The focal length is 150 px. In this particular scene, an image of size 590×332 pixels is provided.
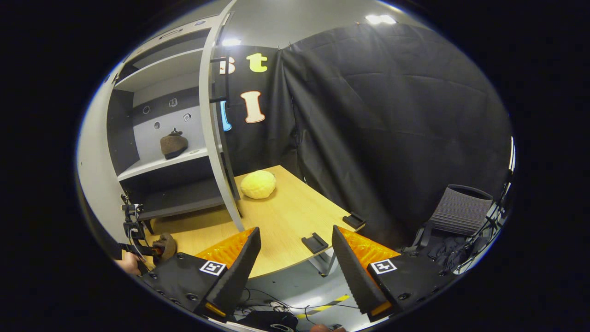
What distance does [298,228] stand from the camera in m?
0.52

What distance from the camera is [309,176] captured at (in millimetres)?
1105

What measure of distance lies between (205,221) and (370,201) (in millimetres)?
881

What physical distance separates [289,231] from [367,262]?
479 millimetres

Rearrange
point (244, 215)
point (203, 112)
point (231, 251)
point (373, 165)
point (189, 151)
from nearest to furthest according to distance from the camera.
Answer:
1. point (231, 251)
2. point (203, 112)
3. point (189, 151)
4. point (244, 215)
5. point (373, 165)

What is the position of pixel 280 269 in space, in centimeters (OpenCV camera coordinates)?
(-4.7, 35.0, 35.6)

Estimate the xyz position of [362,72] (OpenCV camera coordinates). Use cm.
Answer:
(37.3, -61.2, 58.0)

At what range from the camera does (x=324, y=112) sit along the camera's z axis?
890mm

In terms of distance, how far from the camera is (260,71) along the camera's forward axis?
3.174ft

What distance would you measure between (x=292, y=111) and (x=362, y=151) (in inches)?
26.00

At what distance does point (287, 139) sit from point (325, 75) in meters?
0.63

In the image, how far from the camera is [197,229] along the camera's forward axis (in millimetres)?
457

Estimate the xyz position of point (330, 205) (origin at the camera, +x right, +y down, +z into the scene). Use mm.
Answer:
(155, 183, 630)

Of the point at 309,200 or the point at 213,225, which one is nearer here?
the point at 213,225

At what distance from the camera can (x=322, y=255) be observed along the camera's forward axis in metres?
0.87

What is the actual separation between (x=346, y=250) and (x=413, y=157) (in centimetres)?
70.6

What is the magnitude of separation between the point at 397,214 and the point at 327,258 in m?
0.58

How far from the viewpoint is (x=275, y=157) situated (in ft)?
3.86

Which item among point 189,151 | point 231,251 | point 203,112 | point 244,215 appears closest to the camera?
point 231,251

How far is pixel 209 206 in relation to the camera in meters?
0.44

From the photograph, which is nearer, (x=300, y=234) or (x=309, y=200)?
(x=300, y=234)

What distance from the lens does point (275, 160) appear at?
1.18 metres

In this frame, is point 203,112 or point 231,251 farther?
point 203,112
